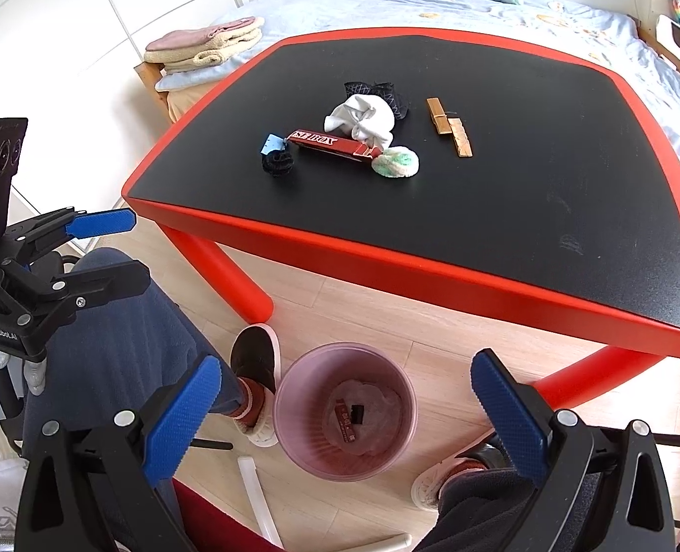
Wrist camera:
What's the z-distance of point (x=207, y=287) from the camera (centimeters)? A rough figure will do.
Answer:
About 85 centimeters.
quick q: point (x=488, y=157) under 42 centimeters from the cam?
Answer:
yep
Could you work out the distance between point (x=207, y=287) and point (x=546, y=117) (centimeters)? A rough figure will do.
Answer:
Approximately 88 centimeters.
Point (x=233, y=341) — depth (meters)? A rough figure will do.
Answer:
The camera is 0.74 meters from point (x=233, y=341).
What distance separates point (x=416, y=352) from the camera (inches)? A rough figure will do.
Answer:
It's about 25 inches away.
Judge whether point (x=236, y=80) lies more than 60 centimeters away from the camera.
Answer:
nope
